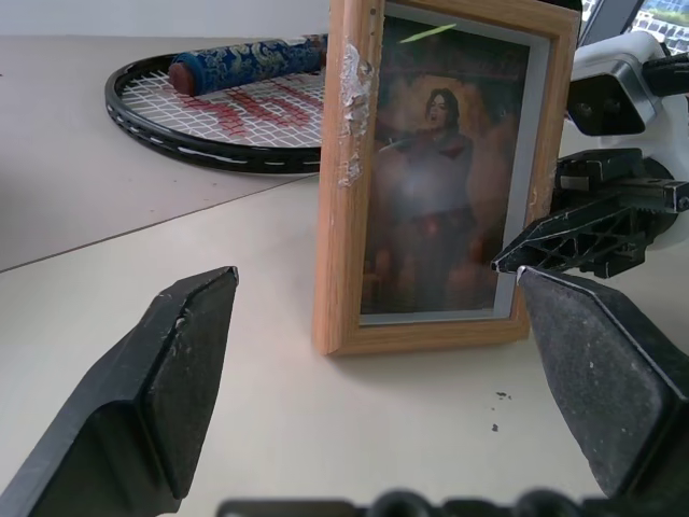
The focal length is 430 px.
In this photo, of the spot at (398,363) and the spot at (135,79), the more distant one is the spot at (135,79).
Seen from the camera, the spot at (460,109) lies at a depth of 0.198 m.
The range from the camera to the spot at (633,313) is 0.073 m.
In camera coordinates, the spot at (501,237) has a depth of 0.215 m.
